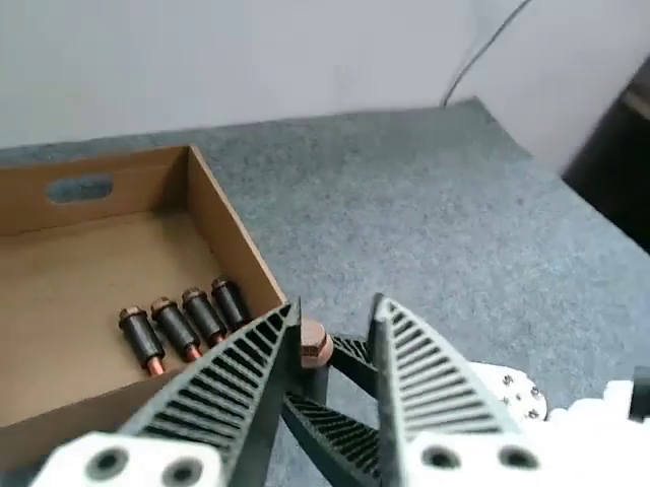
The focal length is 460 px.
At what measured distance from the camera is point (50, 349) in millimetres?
316

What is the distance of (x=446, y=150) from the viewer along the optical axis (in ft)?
2.130

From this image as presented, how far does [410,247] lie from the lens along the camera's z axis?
1.599 ft

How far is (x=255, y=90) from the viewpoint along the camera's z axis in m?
0.540

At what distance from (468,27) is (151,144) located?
462 mm

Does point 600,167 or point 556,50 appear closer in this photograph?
point 556,50

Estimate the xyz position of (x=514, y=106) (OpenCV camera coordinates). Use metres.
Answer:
(0.352, -0.255, 0.857)

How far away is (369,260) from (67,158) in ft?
1.031

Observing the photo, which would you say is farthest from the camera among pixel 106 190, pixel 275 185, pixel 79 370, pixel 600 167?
pixel 600 167

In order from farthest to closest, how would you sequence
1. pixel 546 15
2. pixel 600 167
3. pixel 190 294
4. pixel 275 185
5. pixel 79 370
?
pixel 600 167, pixel 546 15, pixel 275 185, pixel 190 294, pixel 79 370

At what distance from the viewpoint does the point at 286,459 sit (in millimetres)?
309

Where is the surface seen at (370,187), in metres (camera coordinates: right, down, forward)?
(0.053, -0.066, 0.545)

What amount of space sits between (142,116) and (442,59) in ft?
1.394

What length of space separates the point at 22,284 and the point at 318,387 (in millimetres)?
276

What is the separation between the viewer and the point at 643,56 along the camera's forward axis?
3.266 ft

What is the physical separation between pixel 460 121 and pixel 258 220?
0.423 meters

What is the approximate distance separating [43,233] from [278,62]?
12.12 inches

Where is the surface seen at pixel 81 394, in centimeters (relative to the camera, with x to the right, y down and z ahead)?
(-15.9, 9.9, 30.1)

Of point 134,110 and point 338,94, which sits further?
point 338,94

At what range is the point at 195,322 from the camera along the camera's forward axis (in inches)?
13.64

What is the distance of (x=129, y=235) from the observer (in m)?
0.405

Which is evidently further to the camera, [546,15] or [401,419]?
[546,15]

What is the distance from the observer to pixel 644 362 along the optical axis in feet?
1.481
